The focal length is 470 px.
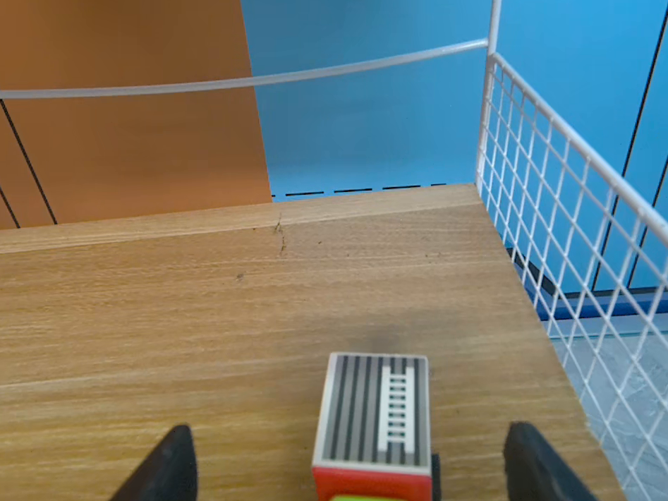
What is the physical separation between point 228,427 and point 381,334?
60 millimetres

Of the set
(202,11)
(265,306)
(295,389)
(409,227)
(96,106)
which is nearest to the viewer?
(295,389)

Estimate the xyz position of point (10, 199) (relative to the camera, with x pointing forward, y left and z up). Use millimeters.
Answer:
(436, 291, 45)

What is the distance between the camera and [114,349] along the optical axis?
193 millimetres

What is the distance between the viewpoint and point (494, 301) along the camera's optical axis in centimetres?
18.9

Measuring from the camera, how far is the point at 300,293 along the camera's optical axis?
0.203m

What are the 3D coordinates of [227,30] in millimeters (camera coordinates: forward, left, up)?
(342, 80, 155)

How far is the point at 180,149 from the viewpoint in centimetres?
40.5

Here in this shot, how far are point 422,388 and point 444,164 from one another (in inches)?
12.60

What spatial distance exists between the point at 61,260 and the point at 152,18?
7.54 inches

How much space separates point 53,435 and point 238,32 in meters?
0.273

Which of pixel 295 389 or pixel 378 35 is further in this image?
pixel 378 35

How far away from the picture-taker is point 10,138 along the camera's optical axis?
39.8 centimetres

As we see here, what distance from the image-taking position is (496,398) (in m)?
0.159

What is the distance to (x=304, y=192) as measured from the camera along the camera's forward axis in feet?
1.417

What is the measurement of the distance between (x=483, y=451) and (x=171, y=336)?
0.391 ft

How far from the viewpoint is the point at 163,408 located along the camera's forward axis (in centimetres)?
17.1

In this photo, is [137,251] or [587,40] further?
[587,40]

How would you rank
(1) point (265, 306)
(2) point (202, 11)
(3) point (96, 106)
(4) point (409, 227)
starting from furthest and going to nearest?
(3) point (96, 106) → (2) point (202, 11) → (4) point (409, 227) → (1) point (265, 306)

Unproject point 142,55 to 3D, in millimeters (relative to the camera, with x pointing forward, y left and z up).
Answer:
(353, 147, 141)

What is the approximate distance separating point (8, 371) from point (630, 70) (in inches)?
17.15

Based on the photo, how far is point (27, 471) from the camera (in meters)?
0.160

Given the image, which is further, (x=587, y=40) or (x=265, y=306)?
(x=587, y=40)
